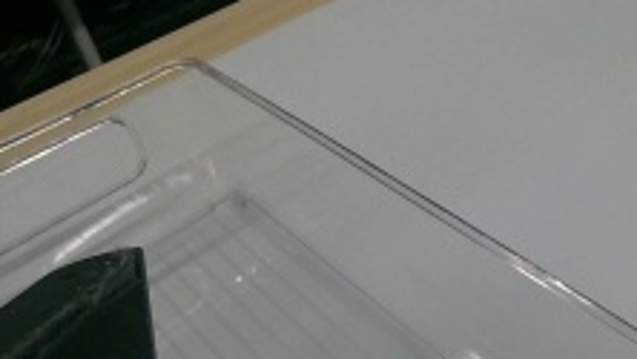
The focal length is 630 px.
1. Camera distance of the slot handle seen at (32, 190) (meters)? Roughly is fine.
0.37 meters.
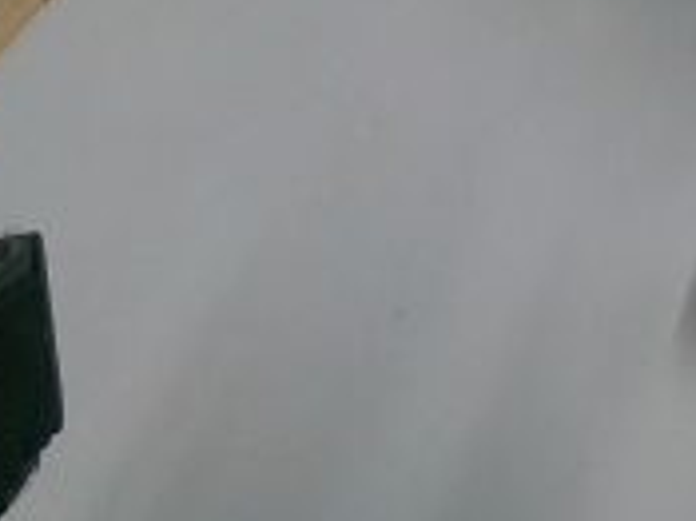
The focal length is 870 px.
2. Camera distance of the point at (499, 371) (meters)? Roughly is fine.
0.29 meters.
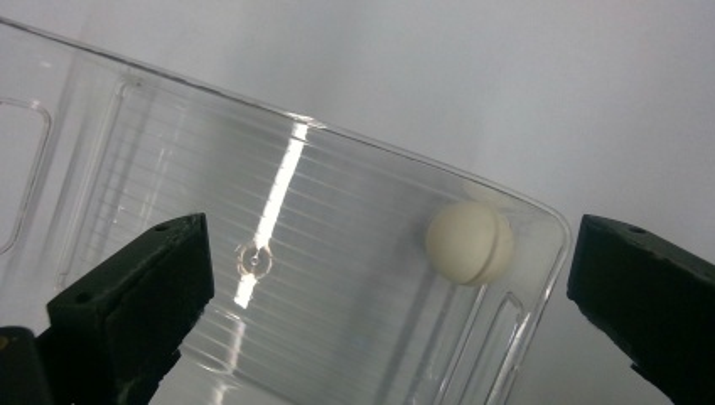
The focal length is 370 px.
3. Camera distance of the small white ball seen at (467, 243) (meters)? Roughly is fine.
0.16 meters.
